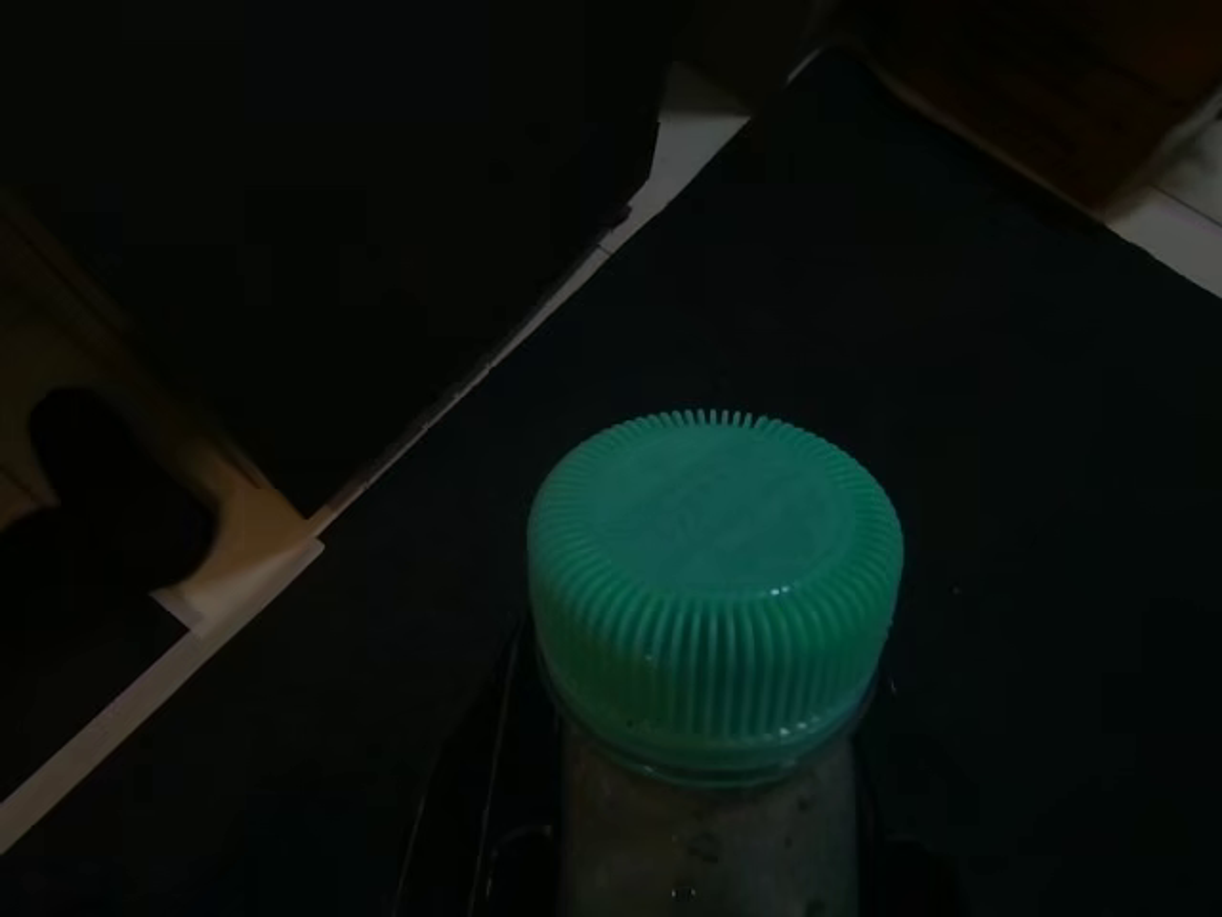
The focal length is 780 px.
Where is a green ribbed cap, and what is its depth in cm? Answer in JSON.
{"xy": [718, 553], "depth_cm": 6.5}
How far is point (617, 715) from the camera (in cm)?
6.3
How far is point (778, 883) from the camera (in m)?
0.065
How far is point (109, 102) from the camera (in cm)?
25.6
